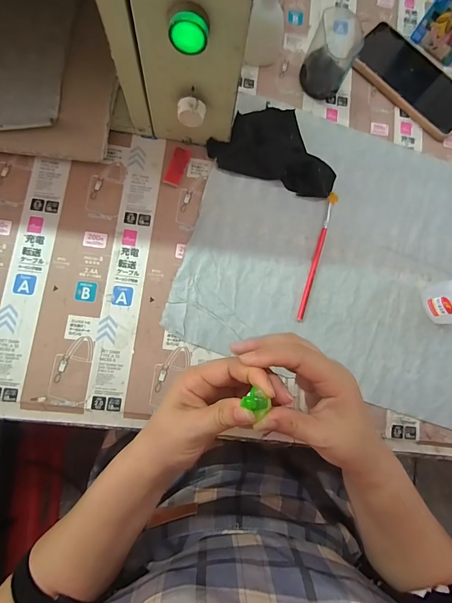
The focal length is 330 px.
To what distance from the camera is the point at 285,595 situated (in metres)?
0.231

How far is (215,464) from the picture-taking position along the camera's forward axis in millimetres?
420

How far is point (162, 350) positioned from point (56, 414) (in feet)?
0.379

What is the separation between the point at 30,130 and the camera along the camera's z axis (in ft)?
1.108

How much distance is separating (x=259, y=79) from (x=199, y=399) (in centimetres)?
37.9

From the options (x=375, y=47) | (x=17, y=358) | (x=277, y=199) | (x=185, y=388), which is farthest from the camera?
(x=375, y=47)

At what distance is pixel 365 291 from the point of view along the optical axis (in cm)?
36.4

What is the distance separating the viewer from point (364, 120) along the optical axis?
0.397 m

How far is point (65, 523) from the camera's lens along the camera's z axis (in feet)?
0.900

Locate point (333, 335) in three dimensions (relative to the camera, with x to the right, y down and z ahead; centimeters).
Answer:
(11.6, 3.6, 35.8)

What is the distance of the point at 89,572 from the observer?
0.859 ft

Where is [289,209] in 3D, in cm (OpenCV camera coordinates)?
(7.2, -10.5, 37.2)

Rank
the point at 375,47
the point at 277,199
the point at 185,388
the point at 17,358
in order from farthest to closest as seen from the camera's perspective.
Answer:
the point at 375,47, the point at 277,199, the point at 17,358, the point at 185,388

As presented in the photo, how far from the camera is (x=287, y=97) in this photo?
0.395 metres

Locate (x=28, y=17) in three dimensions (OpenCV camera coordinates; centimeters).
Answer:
(-21.4, -30.8, 35.3)

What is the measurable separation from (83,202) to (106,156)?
56 mm

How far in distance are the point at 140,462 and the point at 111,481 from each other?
0.103 feet

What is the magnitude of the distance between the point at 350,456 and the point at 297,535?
0.172 metres

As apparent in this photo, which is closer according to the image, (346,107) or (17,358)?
(17,358)

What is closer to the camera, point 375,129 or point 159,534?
point 159,534

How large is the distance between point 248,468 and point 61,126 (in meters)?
0.434

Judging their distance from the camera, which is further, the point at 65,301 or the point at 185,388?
the point at 65,301

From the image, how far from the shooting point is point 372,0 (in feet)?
1.384
